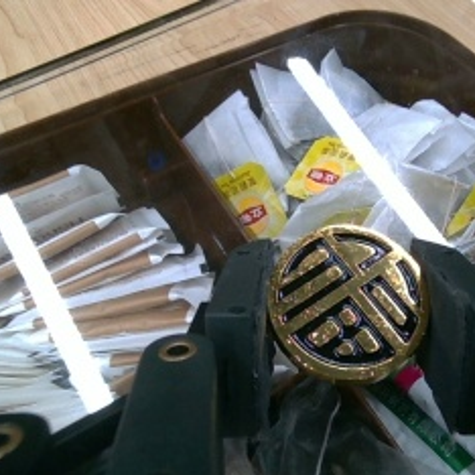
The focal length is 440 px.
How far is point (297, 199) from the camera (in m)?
0.179
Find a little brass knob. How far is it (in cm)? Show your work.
Location: (348, 293)
Endpoints: (348, 226), (348, 380)
Apparent size = 380 − 226 = 154 px
Actual size ≈ 3.3 cm
Depth = focal length × actual size ÷ apparent size = 440 × 3.3 ÷ 154 = 9.4 cm
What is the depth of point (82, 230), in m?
0.162
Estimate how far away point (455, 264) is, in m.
0.089
